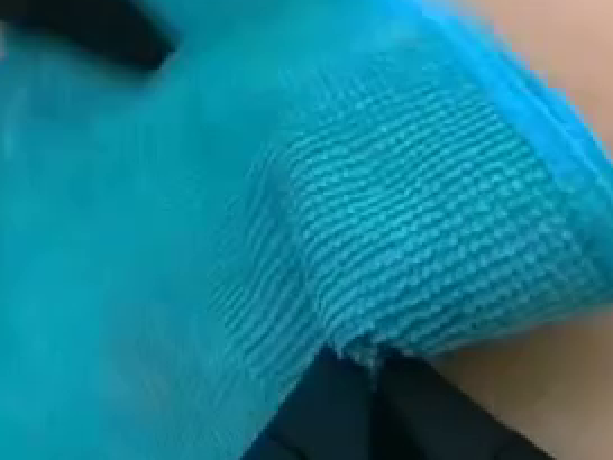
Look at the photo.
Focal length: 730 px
the surface at 1,306 depth estimate ... 17.2 centimeters.
farther from viewpoint the surface at 28,131 vs the surface at 403,328 ... The surface at 28,131.
Euclidean the surface at 28,131–the surface at 3,7 ... 3.4 centimeters.
the surface at 5,122 or the surface at 3,7 in front ... The surface at 3,7.
depth of the surface at 12,12 ... 15.6 centimeters.
